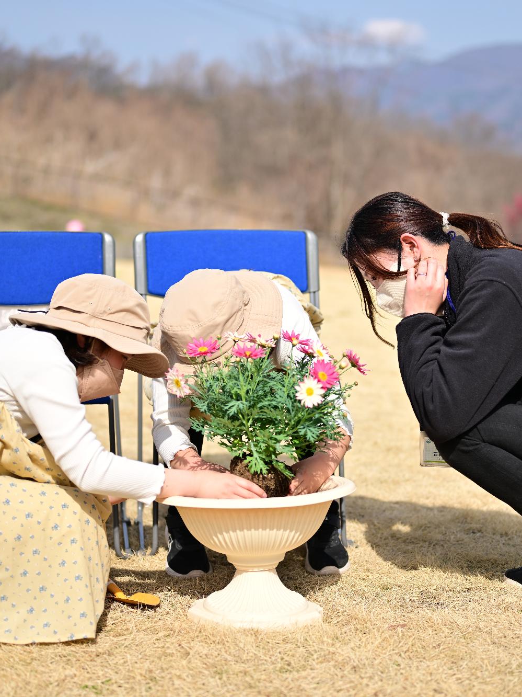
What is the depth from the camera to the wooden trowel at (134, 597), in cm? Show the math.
Opposite edges: (106, 587), (159, 605)
True span across the line of sight ≈ 16.3 cm
Span in the image = √((159 - 106)² + (605 - 587)²) = 56 px
Focal length ≈ 910 px
Distance from the camera = focal length · true span / span in the image = 910 · 16.3 / 56 = 264.9 cm
